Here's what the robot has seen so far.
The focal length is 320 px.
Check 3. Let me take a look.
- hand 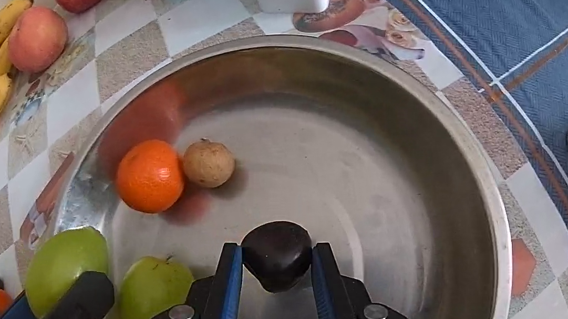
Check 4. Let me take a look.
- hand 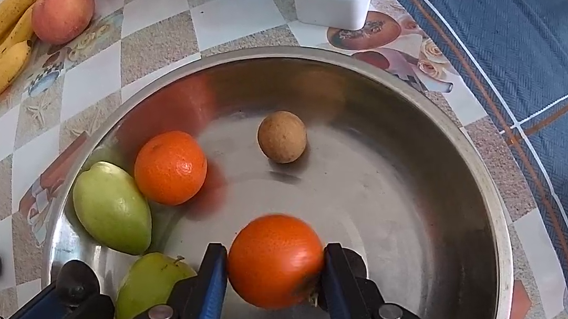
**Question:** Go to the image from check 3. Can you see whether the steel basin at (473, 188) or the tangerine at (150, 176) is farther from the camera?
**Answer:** tangerine

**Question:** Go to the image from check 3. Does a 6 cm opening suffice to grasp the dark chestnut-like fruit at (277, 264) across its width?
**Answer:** Yes

